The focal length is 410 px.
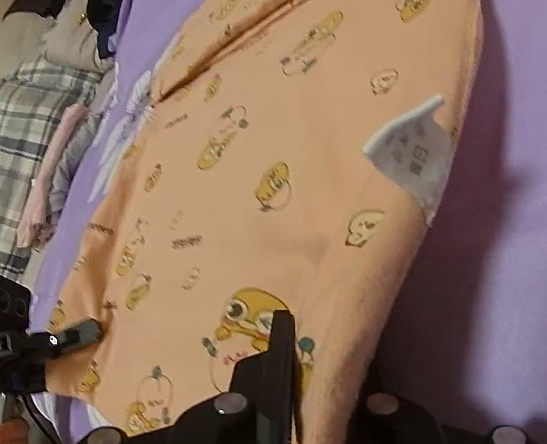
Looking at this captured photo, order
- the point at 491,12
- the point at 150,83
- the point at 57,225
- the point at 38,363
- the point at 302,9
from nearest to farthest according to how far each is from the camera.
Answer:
the point at 491,12 → the point at 302,9 → the point at 38,363 → the point at 150,83 → the point at 57,225

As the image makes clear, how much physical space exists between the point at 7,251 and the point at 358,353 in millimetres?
1018

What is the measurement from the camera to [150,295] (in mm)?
231

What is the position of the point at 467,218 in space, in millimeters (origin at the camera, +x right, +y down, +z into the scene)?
(55, -1, 108)

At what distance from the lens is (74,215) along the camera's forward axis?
57.2 cm

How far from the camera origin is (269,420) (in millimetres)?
74

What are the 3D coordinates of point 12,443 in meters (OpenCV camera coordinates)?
(-0.213, 0.175, 0.243)

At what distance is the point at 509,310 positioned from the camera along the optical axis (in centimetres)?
8.8

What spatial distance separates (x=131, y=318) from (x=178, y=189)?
0.089m

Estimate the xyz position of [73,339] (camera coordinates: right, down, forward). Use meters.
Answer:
(-0.145, 0.084, 0.262)

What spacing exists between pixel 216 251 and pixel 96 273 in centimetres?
15.8

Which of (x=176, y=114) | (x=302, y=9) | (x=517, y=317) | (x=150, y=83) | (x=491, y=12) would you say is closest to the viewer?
(x=517, y=317)

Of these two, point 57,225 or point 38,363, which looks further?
point 57,225

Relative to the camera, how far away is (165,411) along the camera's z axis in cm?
17.8

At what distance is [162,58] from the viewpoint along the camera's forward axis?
0.540 meters

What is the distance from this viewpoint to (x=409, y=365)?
10.4cm

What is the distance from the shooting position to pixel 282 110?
0.205 meters

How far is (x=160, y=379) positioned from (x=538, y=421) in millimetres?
171

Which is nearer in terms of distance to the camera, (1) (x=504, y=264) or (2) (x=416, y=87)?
(1) (x=504, y=264)

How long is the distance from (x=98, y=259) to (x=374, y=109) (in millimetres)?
250

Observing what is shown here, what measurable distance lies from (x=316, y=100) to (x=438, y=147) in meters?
0.101

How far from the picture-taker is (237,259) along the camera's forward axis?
0.177 m

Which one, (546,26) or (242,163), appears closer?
(546,26)
